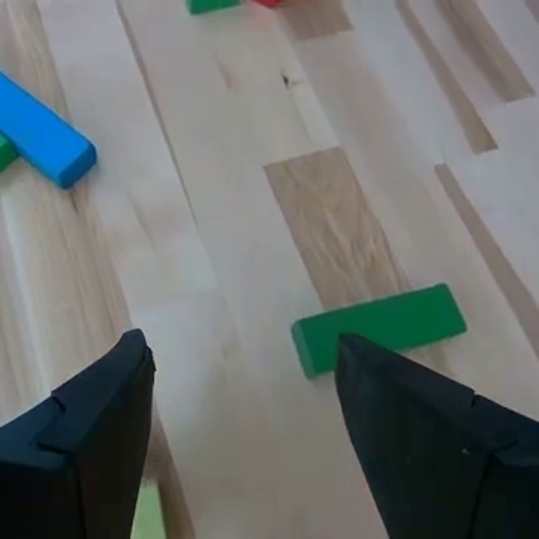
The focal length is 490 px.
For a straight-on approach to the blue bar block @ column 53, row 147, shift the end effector 81 mm to the left and 33 mm up.
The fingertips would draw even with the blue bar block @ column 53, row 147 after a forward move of 142 mm.
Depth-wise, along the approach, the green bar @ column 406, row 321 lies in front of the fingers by 99 mm.
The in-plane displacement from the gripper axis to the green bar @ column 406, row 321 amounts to 82 mm to the right and 38 mm down.
